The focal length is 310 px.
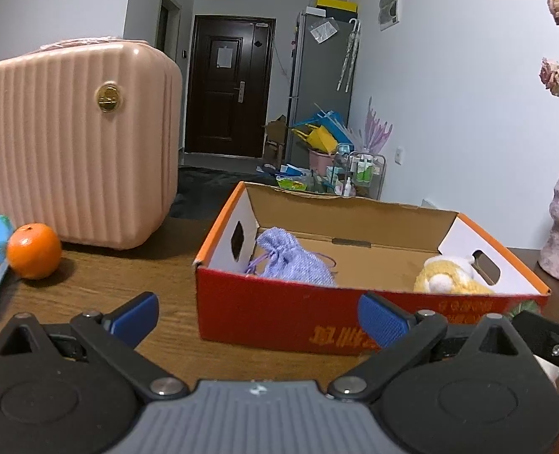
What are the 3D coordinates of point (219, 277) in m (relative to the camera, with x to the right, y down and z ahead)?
(-0.039, 0.034, 0.204)

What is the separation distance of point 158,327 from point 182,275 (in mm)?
83

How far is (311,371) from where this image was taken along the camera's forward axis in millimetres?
217

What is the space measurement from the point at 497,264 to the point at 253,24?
4.569 metres

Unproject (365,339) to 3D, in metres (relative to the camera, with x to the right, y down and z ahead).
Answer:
(0.067, 0.087, 0.226)

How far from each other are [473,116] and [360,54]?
177.2 centimetres

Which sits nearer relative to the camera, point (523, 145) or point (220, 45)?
point (523, 145)

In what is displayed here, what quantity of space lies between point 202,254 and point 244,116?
4.454m

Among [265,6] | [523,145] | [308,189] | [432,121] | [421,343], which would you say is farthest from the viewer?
[265,6]

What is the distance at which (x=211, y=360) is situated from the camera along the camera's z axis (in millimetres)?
215

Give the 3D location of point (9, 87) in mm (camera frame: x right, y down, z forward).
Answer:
(-299, -155, 224)

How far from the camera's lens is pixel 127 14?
186.8cm

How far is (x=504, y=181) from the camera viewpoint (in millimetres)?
837

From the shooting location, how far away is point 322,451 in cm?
4.3

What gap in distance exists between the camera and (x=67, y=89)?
0.240 meters

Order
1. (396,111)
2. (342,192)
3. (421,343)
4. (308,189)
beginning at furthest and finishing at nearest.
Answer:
(308,189), (342,192), (396,111), (421,343)

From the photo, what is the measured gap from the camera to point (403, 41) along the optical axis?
154.6cm

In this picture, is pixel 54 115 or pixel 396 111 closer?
pixel 54 115

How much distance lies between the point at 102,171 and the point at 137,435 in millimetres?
298

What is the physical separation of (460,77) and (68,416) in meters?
1.454

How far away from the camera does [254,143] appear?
4523 mm

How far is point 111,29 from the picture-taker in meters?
1.868

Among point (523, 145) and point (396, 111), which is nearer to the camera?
point (523, 145)
